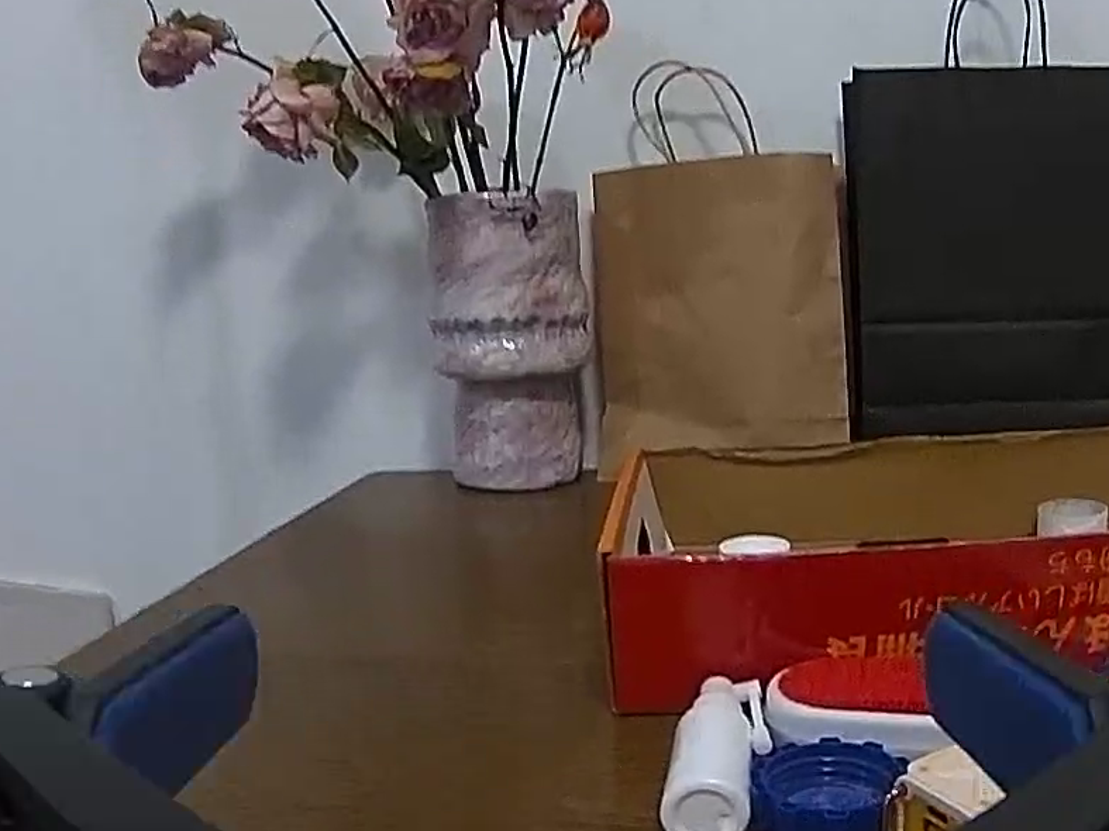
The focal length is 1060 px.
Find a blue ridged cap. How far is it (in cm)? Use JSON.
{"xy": [813, 796], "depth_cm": 30.5}
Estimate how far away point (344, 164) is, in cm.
79.9
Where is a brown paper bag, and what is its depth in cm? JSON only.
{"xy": [712, 257], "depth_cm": 85.4}
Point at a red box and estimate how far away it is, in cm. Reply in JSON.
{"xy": [954, 510], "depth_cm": 62.4}
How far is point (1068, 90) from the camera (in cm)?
74.5
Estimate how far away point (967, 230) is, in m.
0.77
